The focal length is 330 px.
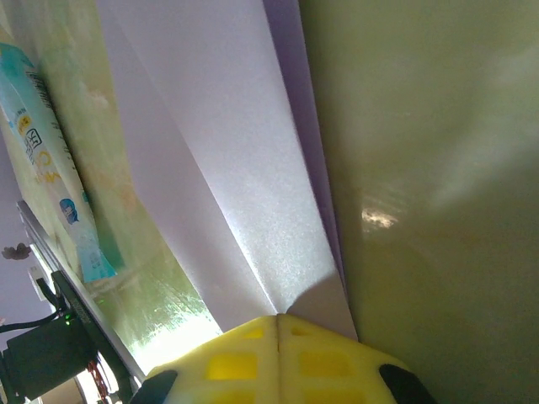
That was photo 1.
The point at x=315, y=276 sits 8 cm from the camera.
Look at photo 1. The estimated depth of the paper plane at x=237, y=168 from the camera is 9 cm.
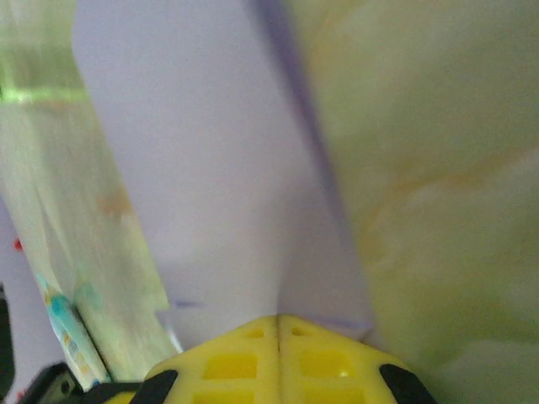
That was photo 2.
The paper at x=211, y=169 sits 10 cm from the camera.
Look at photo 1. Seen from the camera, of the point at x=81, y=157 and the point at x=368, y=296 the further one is the point at x=81, y=157.
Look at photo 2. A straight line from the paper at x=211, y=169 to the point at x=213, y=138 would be 1 cm long.
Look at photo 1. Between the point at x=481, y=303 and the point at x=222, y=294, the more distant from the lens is the point at x=222, y=294.
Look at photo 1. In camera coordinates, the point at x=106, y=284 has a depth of 24 cm.
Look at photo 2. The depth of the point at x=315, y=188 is 7 cm.
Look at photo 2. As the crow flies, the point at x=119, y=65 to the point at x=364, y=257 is 11 cm.
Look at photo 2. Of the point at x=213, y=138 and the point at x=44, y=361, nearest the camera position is the point at x=213, y=138.
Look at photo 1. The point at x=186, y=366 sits 6 cm from the camera.
